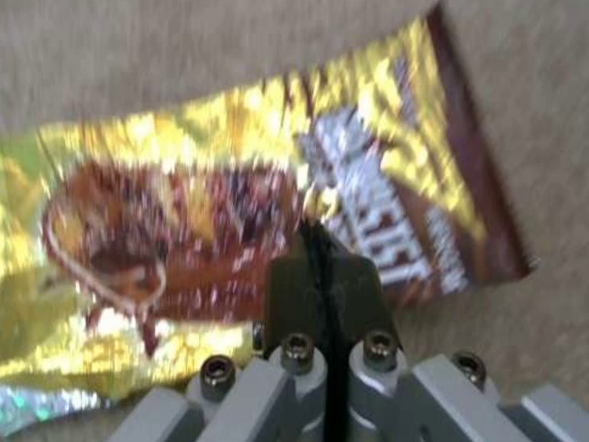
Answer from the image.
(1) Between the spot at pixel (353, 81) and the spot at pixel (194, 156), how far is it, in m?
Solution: Straight line: 0.053 meters.
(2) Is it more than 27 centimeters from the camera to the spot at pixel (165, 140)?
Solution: no
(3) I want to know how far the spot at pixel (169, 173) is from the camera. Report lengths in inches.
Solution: It's roughly 4.8 inches from the lens.
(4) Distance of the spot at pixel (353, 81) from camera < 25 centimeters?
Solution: yes
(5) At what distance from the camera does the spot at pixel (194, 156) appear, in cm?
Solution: 12.5 centimeters, roughly.
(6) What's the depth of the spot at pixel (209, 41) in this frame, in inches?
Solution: Looks like 6.7 inches.
